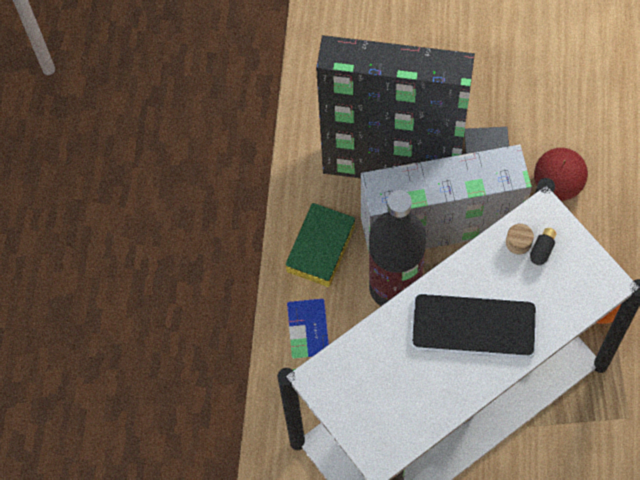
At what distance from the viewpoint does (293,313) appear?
2087mm

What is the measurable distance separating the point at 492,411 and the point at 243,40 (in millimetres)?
1476

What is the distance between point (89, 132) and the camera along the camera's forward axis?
125.03 inches

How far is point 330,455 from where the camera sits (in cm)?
199.4

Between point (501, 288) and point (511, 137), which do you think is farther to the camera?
point (511, 137)

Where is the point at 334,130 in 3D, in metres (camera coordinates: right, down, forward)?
(0.020, -0.153, 2.031)

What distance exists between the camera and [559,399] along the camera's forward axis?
202.7 centimetres

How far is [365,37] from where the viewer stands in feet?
7.408

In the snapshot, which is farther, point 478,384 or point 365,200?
point 365,200

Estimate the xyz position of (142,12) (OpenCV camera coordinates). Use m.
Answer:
(-0.402, -0.515, 3.288)

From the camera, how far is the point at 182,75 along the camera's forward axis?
3223mm

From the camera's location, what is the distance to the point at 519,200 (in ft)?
6.611

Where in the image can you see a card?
(307,327)

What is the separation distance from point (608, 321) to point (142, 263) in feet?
4.222

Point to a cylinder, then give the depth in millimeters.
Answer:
(519, 239), 1758 millimeters

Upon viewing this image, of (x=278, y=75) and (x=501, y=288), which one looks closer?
(x=501, y=288)

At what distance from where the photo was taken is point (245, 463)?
6.580 feet

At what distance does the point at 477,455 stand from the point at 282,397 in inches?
13.72

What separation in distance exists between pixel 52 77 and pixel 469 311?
1738 mm
